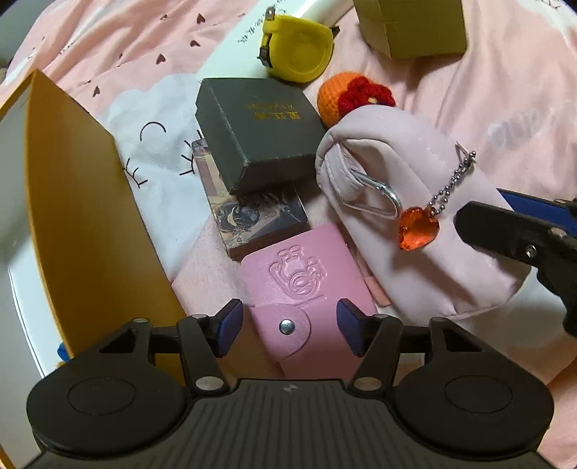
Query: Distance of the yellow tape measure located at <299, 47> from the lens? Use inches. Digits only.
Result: 6.4
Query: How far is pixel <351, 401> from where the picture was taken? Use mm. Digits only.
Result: 55
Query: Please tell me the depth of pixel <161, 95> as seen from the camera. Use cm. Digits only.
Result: 18.1
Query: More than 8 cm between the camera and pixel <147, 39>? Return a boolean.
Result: true
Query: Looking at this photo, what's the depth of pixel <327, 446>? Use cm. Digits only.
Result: 4.2
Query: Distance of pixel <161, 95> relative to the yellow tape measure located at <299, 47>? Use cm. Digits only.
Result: 11.9
